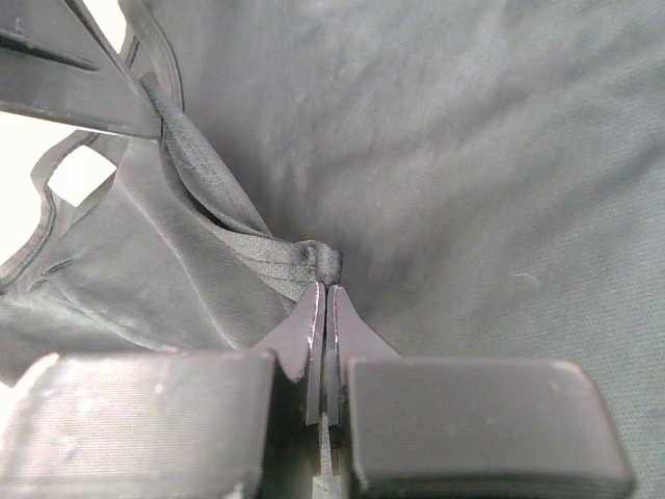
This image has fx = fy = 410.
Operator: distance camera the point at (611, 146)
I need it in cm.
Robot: About 15.6 cm.
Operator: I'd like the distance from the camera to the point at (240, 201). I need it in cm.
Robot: About 17.3 cm.
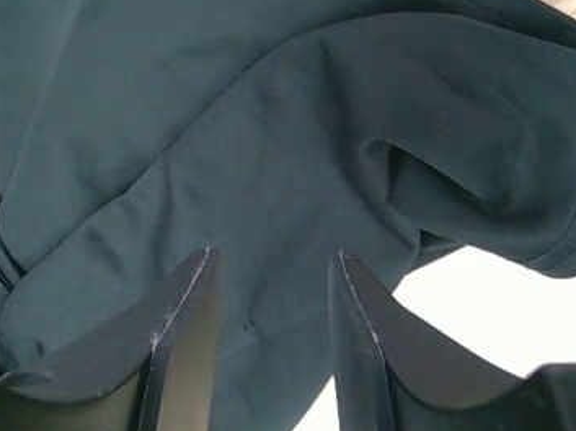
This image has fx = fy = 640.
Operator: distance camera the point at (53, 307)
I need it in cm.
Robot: About 34.4 cm.
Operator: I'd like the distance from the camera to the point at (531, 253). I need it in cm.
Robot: About 19.5 cm.
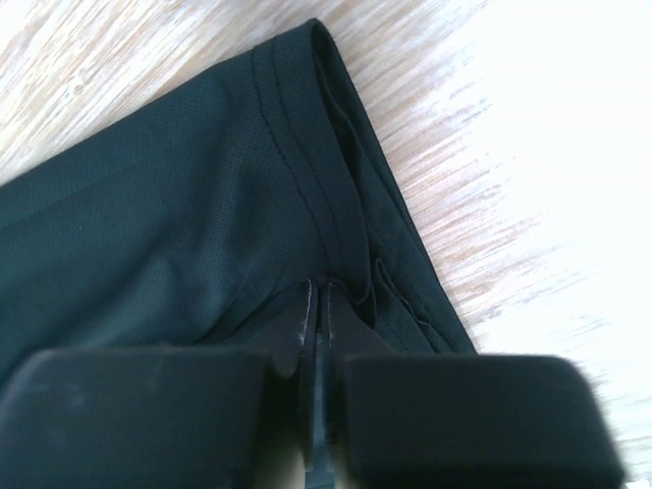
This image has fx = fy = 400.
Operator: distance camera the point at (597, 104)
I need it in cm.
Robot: About 11.6 cm.
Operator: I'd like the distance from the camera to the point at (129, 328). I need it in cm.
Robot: About 17.8 cm.
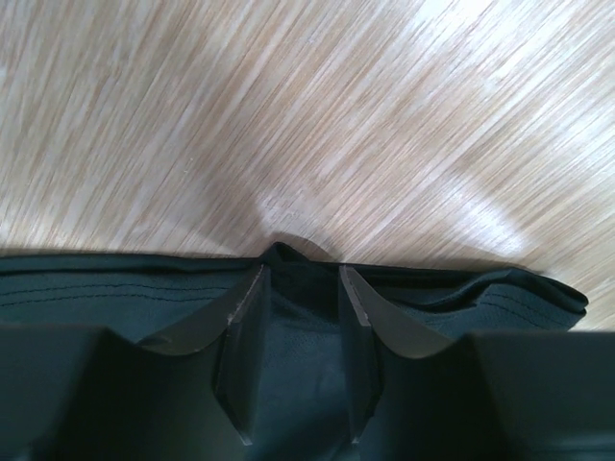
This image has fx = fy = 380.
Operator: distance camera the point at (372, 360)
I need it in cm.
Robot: About 6.9 cm.
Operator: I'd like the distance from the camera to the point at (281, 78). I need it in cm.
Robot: About 10.7 cm.
